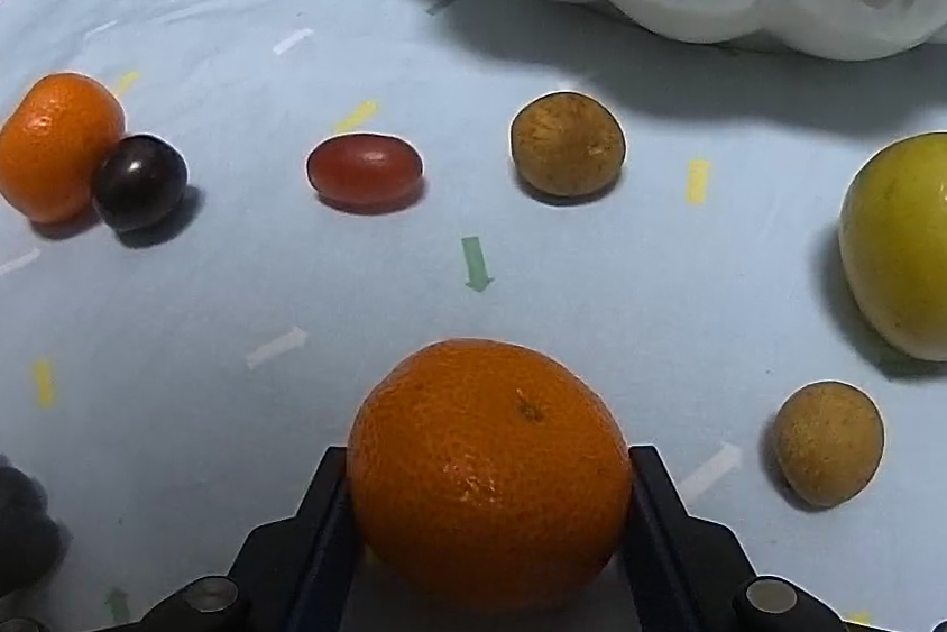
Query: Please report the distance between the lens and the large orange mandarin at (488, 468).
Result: 0.092m.
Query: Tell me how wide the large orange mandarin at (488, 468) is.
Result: 0.044m.
